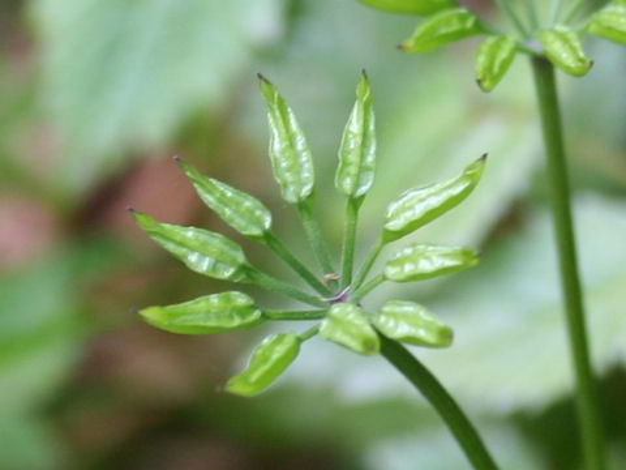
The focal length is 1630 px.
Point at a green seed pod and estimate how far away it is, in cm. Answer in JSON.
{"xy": [287, 148], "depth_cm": 12.8}
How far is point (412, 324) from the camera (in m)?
0.12
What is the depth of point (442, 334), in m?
0.12
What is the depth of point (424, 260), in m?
0.12
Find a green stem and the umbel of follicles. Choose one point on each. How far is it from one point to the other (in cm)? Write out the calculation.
Green stem: at (350, 240), depth ≈ 12.4 cm
Umbel of follicles: at (331, 280), depth ≈ 12.4 cm
Offset across the image ≈ 0.3 cm
Depth offset = 12.4 - 12.4 = 0.0 cm
Total distance = sqrt(offset across the image^2 + depth offset^2) = sqrt(0.3^2 + 0.0^2) = 0.3 cm
